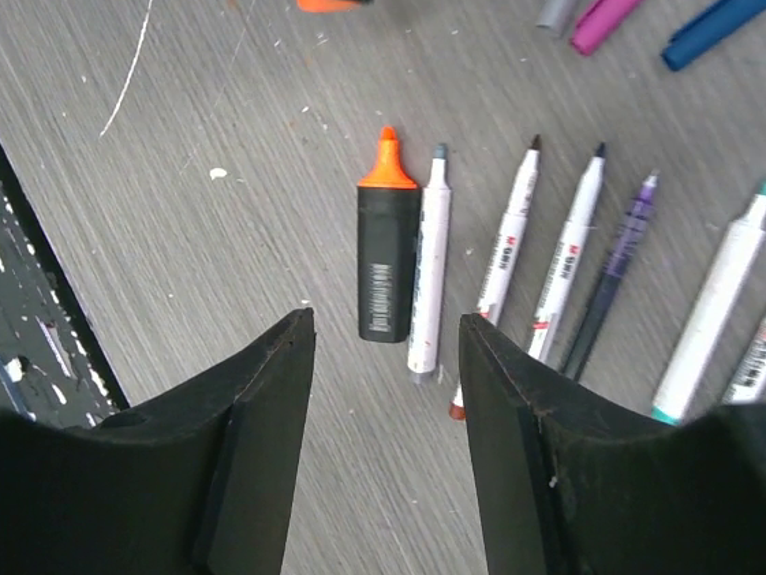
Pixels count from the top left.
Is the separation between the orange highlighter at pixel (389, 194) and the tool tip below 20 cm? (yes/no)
Yes.
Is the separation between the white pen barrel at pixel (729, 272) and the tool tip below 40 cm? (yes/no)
Yes.
